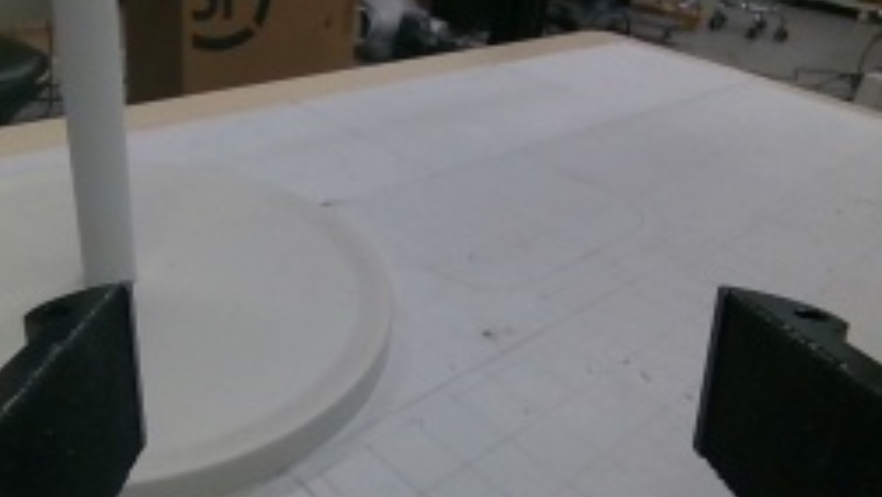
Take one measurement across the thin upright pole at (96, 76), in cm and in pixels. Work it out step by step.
Real size ≈ 2.0 cm
Edge pixels: (58, 79), (124, 74)
Size in pixels = sqrt((124 - 58)^2 + (79 - 74)^2) = 66 px
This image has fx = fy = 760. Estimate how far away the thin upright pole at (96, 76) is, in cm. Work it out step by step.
Depth = focal length * real size / size in pixels = 760 * 2.0 / 66 = 23.0 cm
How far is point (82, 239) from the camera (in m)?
0.27
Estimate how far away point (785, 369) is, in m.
0.09
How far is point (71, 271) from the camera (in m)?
0.29
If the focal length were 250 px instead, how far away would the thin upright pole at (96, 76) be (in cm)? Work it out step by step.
Depth = focal length * real size / size in pixels = 250 * 2.0 / 66 = 7.6 cm
